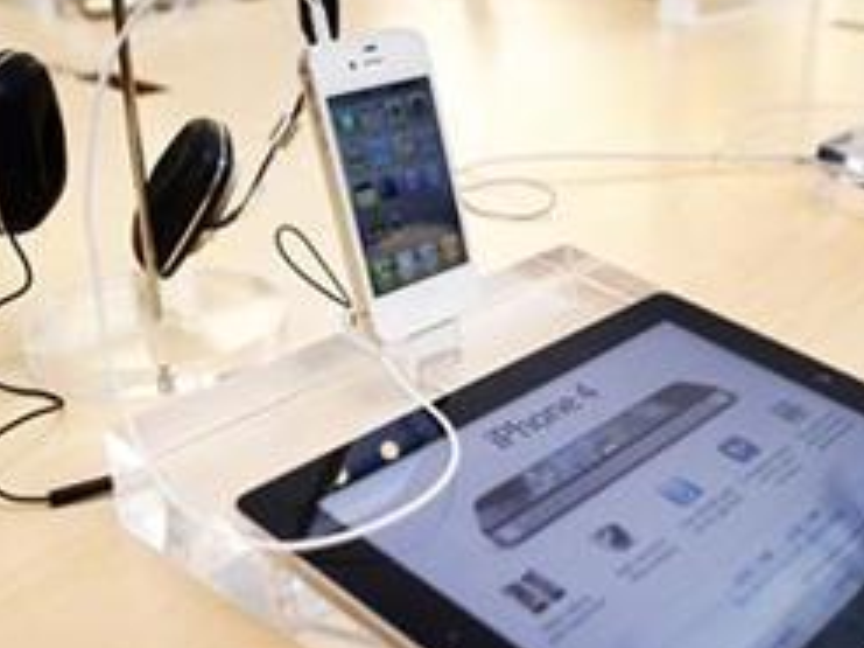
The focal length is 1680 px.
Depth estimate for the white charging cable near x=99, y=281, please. about 724 millimeters
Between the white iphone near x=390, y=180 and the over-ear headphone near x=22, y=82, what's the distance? about 153 millimeters
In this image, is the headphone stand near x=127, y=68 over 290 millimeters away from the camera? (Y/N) Y
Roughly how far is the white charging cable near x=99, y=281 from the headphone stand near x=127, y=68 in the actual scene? about 93 millimeters
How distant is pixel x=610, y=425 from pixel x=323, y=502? about 117 millimeters
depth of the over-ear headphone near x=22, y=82 about 675 millimeters
